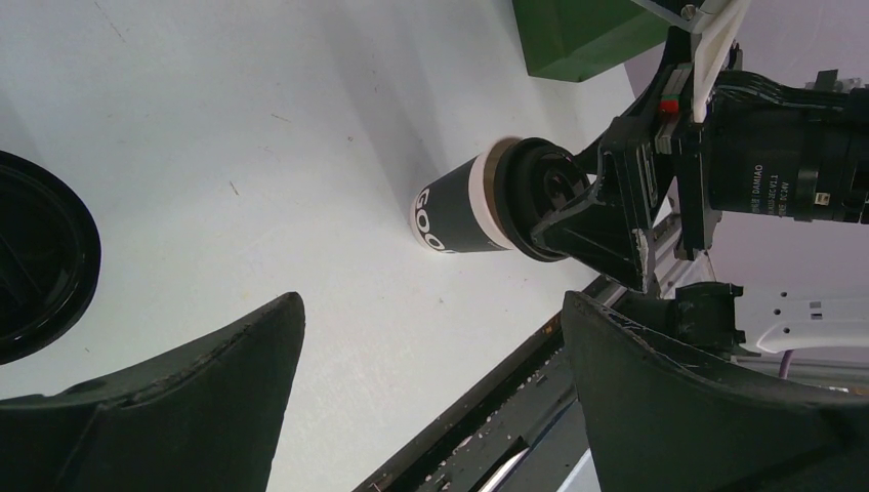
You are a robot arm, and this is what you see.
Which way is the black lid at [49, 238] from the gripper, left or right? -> Left
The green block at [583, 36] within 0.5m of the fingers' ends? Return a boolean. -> True
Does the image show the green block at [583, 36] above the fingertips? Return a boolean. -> True
